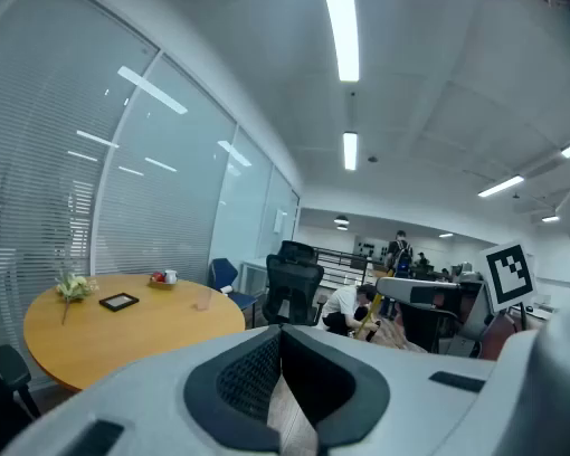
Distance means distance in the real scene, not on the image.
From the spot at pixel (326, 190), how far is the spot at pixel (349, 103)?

2320 millimeters.

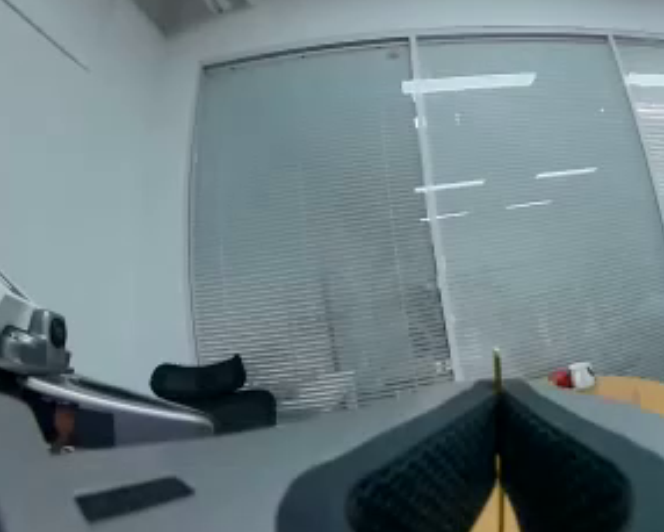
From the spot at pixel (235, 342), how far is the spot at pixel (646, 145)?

2132 millimeters.

